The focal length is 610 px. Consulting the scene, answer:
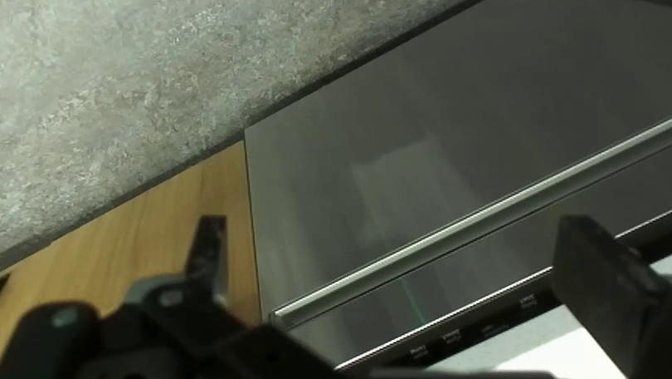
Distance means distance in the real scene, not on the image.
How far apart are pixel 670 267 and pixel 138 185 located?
105.2cm

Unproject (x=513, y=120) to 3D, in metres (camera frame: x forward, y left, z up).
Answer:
(0.739, -0.205, 0.081)

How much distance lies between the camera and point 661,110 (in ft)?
2.061

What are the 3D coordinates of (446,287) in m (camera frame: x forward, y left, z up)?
(0.556, -0.096, -0.085)

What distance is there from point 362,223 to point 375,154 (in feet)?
0.512

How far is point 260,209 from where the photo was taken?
854 millimetres

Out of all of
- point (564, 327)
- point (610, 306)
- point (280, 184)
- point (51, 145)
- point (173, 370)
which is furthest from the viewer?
point (51, 145)

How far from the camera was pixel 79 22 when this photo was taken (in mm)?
1136

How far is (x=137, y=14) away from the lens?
115.0cm

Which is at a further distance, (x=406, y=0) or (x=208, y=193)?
(x=406, y=0)

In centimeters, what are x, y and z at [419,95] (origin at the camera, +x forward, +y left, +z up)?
(92.3, -12.2, 14.0)

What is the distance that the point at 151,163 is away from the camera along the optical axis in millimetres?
1285

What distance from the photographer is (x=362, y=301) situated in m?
0.585

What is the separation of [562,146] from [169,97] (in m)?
0.832

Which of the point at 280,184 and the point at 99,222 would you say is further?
the point at 99,222

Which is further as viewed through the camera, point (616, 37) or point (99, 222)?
point (99, 222)

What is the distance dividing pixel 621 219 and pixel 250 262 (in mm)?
426

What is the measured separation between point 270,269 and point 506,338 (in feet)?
0.945

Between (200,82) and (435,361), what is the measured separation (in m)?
0.869

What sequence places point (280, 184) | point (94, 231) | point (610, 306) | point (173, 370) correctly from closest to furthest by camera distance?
1. point (173, 370)
2. point (610, 306)
3. point (280, 184)
4. point (94, 231)

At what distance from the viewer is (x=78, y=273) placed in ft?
3.310

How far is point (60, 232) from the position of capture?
4.332ft

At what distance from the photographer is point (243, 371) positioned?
89 millimetres
